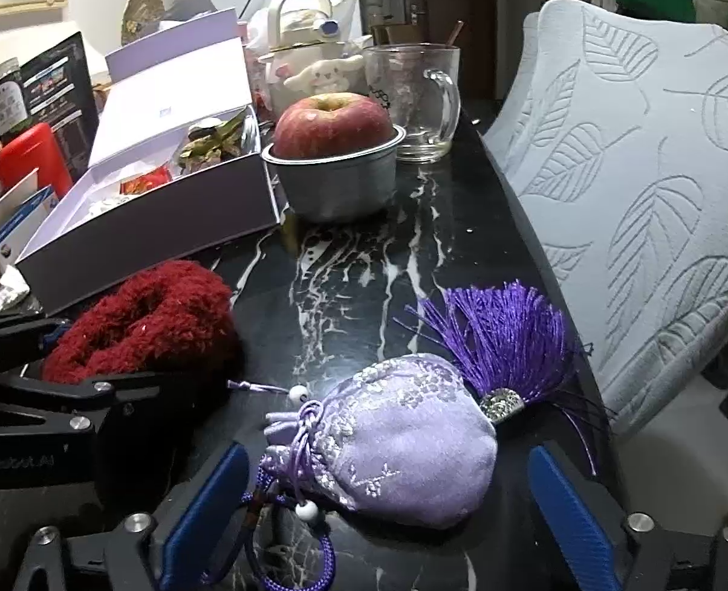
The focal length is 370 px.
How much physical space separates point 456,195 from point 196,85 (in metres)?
0.386

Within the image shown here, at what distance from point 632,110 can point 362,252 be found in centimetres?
30.0

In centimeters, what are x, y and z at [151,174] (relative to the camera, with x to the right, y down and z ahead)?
(-21.4, -12.7, 31.9)

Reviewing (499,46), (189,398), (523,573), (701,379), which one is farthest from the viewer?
(499,46)

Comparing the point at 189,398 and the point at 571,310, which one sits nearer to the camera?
the point at 189,398

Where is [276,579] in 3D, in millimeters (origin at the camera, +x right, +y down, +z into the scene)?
(-32, 94, 97)

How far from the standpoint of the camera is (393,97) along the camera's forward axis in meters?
0.285

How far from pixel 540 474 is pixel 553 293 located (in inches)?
4.82

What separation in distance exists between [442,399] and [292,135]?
17.4cm

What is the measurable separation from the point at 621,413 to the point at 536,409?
170 mm

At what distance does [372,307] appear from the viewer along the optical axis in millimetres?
190

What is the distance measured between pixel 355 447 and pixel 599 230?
30.1 cm

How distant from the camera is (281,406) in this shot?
151 mm

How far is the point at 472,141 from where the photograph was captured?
1.209 feet

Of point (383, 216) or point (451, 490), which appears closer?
point (451, 490)

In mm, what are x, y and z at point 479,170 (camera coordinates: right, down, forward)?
(100, -114, 308)

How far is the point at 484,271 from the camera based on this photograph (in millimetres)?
203

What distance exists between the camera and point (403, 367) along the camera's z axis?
12.1 centimetres

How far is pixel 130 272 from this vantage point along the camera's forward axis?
243mm

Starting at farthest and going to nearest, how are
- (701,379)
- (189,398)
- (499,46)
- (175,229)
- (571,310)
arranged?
(499,46) → (701,379) → (571,310) → (175,229) → (189,398)

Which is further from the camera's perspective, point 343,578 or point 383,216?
point 383,216

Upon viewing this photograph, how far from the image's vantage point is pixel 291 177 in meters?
0.222

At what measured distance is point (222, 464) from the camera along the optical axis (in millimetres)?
90
